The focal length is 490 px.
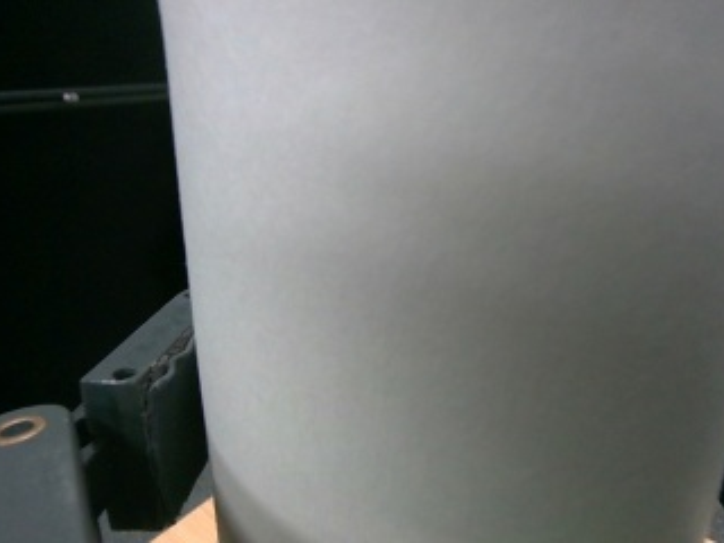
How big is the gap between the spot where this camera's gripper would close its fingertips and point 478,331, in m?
0.064

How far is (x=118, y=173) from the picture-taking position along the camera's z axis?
115.7 centimetres

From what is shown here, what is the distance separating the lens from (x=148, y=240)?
48.01 inches

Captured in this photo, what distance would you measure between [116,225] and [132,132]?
21.7 centimetres

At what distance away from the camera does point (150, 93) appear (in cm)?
117.9

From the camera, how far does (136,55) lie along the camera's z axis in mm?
1156

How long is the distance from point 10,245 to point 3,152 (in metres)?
0.185

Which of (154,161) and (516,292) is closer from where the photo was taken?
(516,292)

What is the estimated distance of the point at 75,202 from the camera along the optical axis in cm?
111.1

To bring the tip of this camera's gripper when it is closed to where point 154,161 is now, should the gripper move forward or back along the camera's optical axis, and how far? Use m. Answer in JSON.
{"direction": "forward", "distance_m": 1.093}

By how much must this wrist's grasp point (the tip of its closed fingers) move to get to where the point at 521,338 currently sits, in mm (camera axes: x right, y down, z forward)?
(-1, 0, -64)

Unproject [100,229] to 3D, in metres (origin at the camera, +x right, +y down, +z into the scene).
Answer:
(-0.588, -0.095, 1.149)

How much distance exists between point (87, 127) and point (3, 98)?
147 millimetres

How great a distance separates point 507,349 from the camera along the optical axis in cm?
4.8

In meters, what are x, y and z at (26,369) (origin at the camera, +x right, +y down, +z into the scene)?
(-0.717, 0.211, 1.098)

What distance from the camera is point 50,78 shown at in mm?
1057

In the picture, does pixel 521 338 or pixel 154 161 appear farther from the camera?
pixel 154 161

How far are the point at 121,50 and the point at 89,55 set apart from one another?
2.64 inches

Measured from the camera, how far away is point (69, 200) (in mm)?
1102

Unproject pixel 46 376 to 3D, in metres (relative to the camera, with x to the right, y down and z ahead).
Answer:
(-0.692, 0.232, 1.126)

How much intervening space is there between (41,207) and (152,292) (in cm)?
30.0

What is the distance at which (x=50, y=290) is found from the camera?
43.44 inches

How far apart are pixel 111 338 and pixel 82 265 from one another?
0.185 meters
